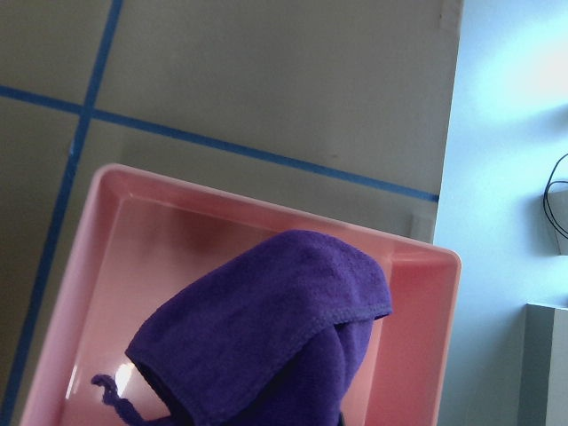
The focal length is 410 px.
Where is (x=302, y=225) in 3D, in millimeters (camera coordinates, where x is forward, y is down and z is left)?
(387, 14, -17)

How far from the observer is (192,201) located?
0.39 metres

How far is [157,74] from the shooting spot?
1.426ft

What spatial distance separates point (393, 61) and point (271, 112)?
0.584ft

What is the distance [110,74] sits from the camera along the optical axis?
0.42 m

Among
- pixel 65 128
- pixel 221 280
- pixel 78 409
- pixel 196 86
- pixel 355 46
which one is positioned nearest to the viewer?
pixel 221 280

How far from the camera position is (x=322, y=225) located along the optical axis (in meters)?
0.38

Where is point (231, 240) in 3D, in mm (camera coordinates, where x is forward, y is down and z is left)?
(431, 31, 56)

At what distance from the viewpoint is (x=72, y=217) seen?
398mm

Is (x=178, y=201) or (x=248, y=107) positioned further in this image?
(x=248, y=107)

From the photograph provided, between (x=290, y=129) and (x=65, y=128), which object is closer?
(x=65, y=128)

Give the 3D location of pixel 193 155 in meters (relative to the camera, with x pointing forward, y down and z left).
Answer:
(0.435, -0.059, 0.097)

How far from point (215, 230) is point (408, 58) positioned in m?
0.33

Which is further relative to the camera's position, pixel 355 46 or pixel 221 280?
pixel 355 46

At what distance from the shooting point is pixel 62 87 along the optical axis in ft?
1.34

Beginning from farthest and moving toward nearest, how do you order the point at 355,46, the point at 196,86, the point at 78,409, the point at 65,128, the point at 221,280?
the point at 355,46
the point at 196,86
the point at 65,128
the point at 78,409
the point at 221,280

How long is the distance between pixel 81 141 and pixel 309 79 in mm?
258

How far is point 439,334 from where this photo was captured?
388 mm

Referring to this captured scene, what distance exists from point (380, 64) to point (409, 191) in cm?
16.2

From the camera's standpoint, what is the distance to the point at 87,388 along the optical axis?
38.2 centimetres

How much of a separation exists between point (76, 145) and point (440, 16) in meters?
0.48

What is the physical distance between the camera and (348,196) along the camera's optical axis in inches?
18.82

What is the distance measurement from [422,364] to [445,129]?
0.952ft
